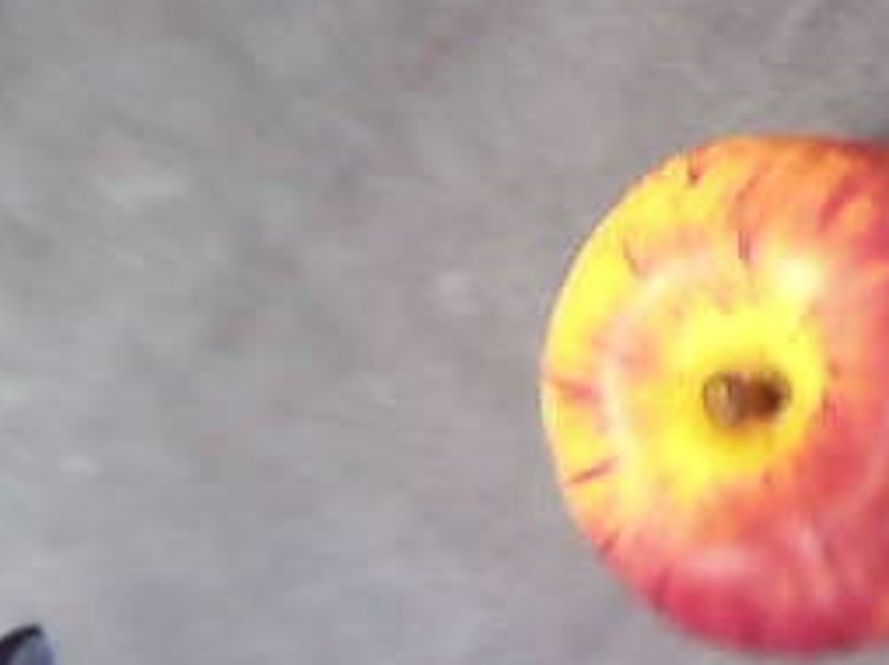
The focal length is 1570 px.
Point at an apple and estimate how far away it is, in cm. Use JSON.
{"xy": [803, 390], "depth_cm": 20.0}
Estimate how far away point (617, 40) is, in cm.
28.1
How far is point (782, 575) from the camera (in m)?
0.200
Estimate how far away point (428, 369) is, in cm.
28.6
